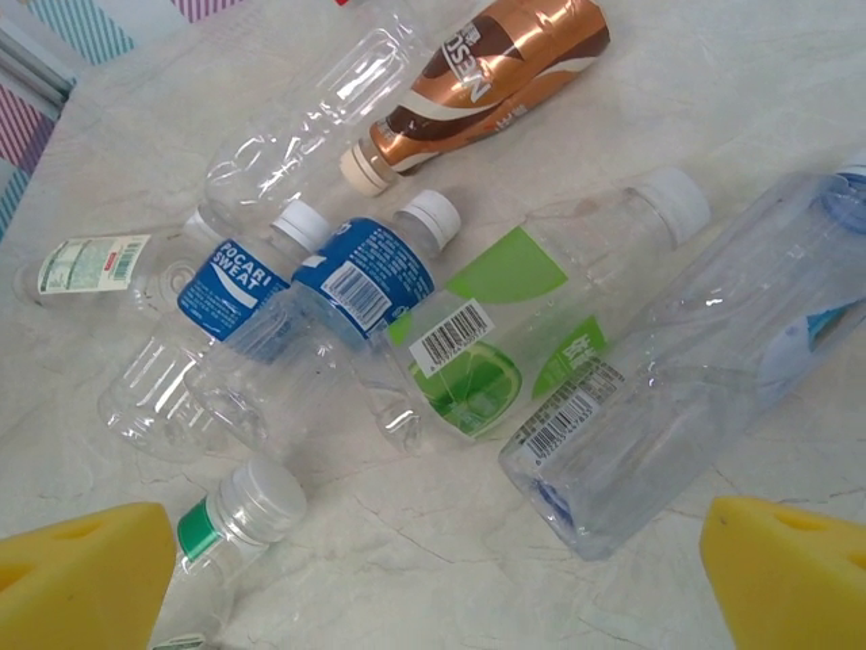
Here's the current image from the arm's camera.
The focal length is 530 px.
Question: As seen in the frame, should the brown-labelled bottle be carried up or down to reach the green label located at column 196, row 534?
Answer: down

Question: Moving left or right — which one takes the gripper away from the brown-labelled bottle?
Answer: left

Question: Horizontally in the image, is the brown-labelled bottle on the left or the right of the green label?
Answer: right

